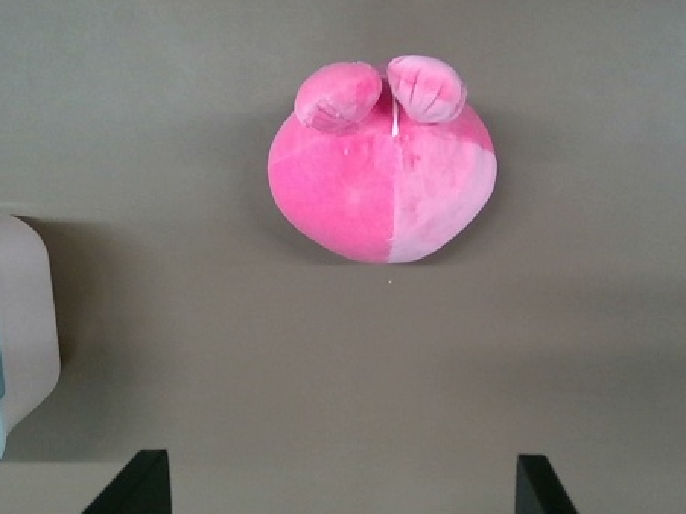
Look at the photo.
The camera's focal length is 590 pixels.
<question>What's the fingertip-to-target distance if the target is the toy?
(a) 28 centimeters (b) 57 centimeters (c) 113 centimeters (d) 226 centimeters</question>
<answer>(a)</answer>
